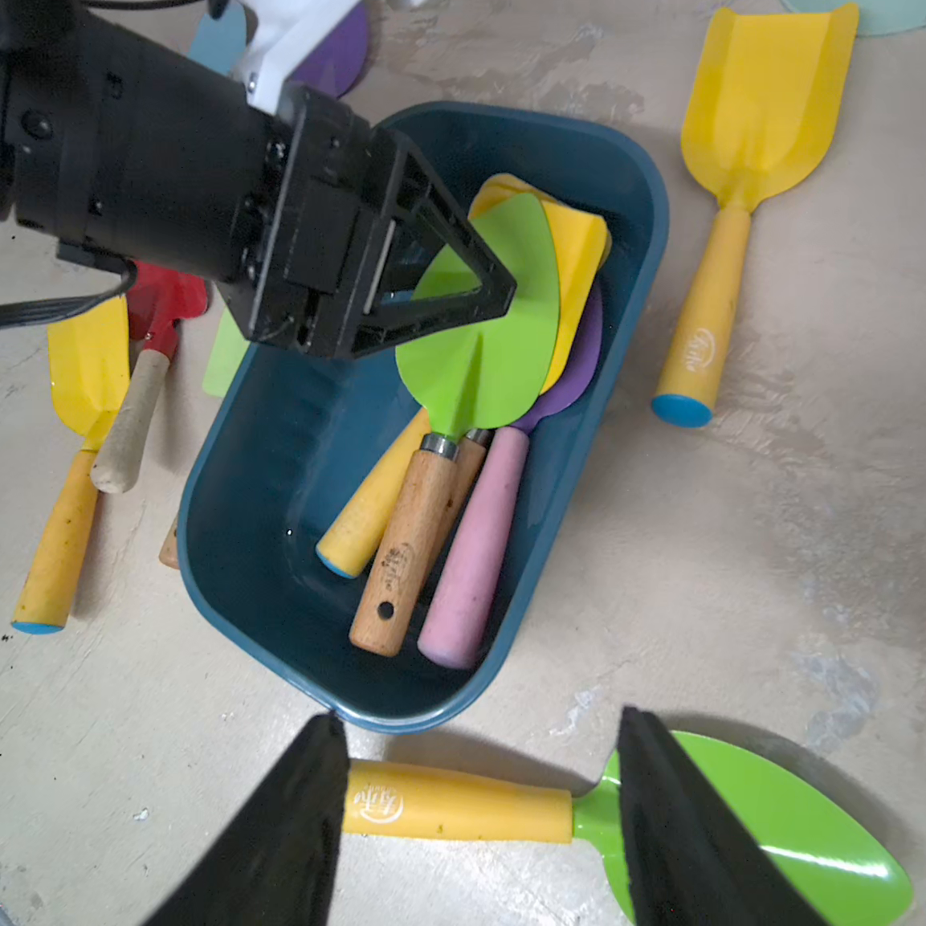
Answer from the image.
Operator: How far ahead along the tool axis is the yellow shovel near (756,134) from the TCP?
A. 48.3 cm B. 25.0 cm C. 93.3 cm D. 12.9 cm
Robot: B
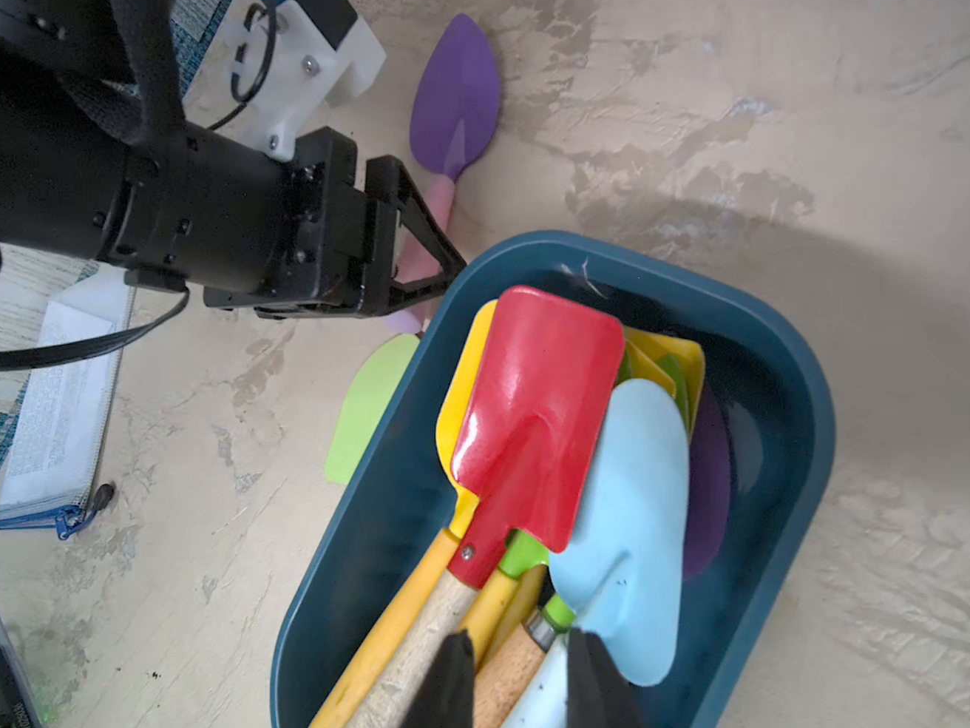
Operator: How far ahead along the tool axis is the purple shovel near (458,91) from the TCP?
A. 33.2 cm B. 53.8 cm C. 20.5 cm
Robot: A
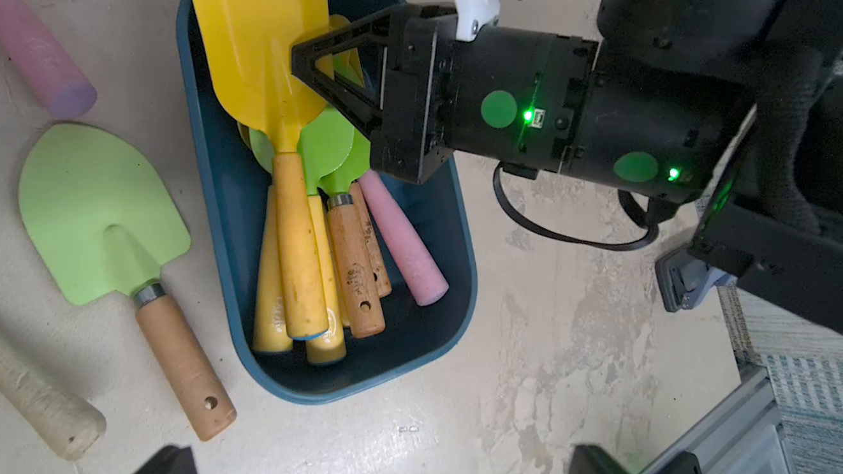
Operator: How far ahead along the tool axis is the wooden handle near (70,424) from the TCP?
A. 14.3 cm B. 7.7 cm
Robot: B
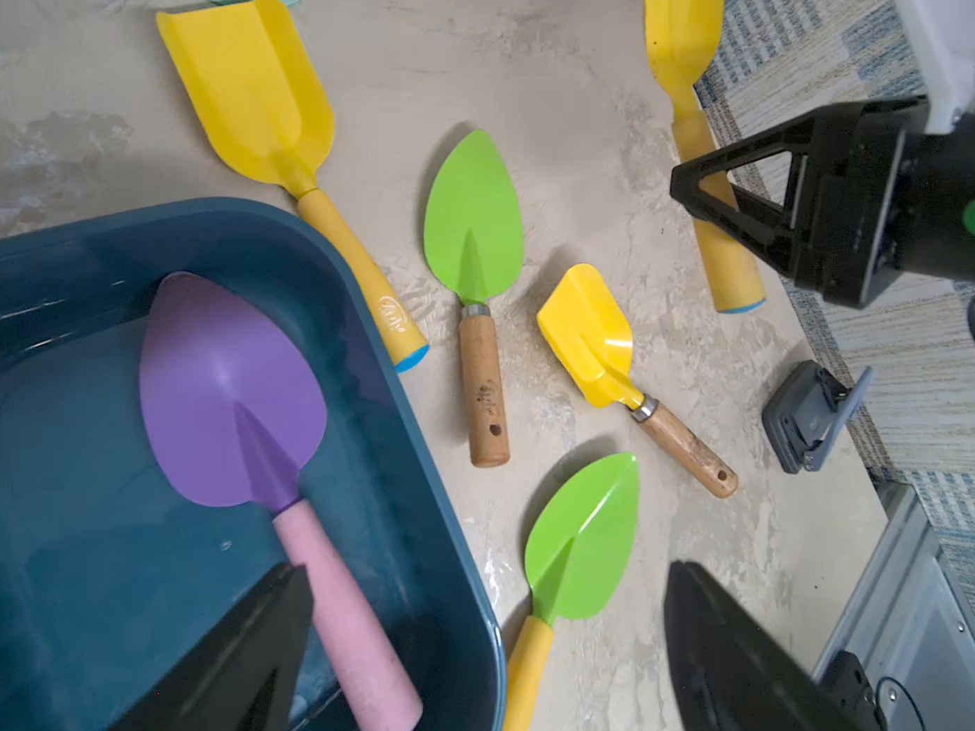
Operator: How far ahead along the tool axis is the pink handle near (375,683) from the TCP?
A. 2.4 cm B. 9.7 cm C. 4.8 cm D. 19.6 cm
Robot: C
